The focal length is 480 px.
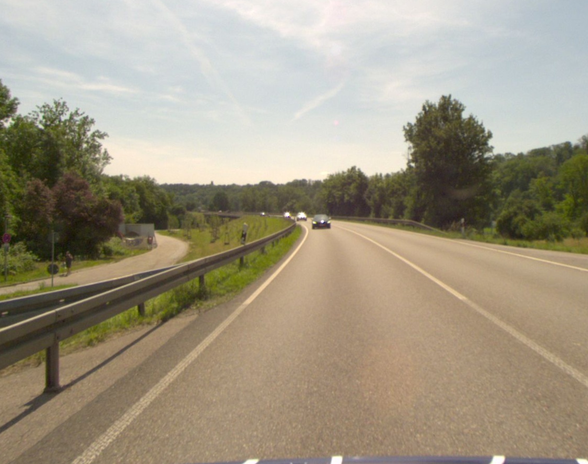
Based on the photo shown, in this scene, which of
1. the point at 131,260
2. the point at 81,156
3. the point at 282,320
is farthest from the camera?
the point at 81,156

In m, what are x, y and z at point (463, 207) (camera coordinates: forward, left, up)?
(33.58, -12.57, 1.83)

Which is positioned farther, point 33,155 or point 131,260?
point 33,155

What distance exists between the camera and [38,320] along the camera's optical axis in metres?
6.37

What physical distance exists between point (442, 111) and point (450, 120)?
2407 mm

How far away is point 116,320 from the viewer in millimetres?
5702

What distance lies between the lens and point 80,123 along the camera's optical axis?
70470mm

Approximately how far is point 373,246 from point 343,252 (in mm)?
2525

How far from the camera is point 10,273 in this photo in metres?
35.6

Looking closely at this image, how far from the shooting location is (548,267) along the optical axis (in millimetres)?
12289

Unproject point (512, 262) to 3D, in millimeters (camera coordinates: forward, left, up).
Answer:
(13706, -6632, -919)

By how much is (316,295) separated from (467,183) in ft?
99.6

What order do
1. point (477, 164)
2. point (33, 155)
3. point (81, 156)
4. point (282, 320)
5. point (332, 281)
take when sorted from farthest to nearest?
point (81, 156) → point (33, 155) → point (477, 164) → point (332, 281) → point (282, 320)

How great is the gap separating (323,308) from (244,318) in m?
1.38

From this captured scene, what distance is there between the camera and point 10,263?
3604cm

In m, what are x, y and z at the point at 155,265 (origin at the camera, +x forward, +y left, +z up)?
(42.67, 11.42, -2.86)

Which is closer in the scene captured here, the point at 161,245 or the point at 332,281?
the point at 332,281

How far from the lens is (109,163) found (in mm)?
77113

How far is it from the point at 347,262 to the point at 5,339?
10.8 m

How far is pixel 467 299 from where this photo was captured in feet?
27.8

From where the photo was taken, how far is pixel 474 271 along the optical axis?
12.1 meters

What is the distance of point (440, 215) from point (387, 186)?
31.1 meters
